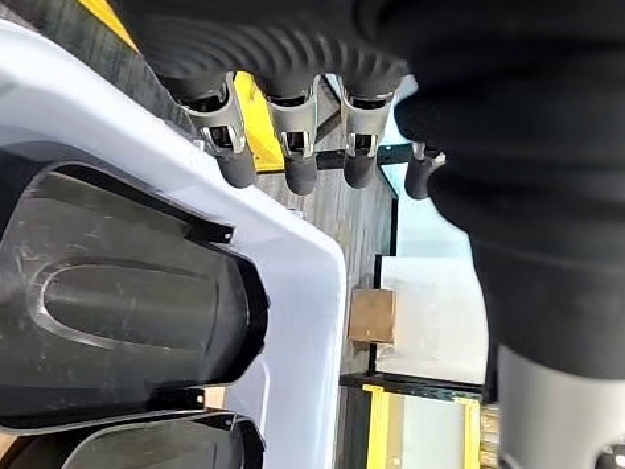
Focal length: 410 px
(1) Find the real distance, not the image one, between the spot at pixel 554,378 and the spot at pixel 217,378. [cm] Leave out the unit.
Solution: 36
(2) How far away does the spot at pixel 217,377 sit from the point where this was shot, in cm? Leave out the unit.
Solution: 38
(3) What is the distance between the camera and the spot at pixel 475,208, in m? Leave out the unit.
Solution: 0.06
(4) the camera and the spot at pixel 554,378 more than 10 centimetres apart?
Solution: nope
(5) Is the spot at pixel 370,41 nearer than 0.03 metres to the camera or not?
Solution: nope
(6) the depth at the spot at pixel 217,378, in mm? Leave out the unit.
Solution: 382
